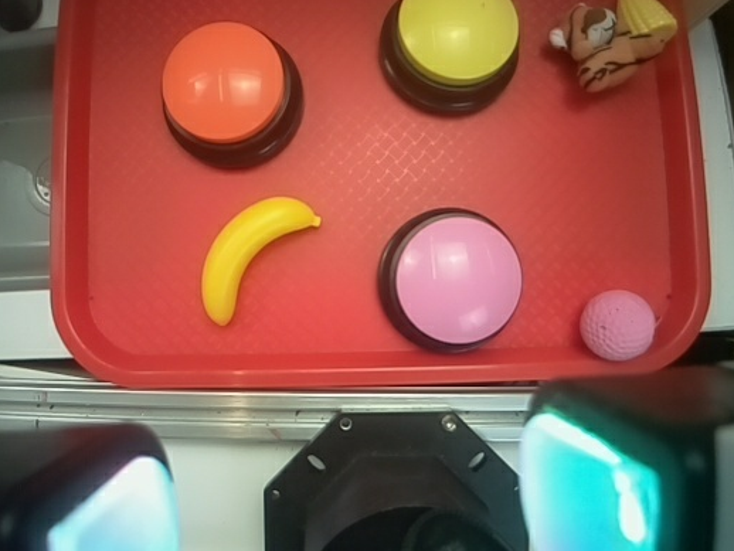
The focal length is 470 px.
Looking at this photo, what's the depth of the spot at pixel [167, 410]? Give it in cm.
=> 27.0
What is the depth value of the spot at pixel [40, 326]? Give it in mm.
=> 277
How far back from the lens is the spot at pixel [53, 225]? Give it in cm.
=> 26.6
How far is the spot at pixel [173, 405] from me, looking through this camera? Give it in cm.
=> 27.0
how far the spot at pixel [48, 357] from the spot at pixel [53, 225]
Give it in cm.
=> 8.1
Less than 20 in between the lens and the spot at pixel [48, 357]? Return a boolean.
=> true
